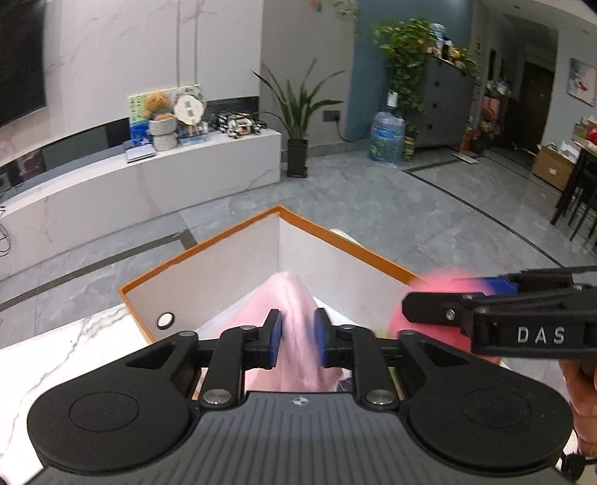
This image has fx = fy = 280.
What's the distance between the surface at x=481, y=221 and the surface at x=123, y=59?
About 2.20 m
Give me the depth of the pale pink cloth.
About 0.15 m
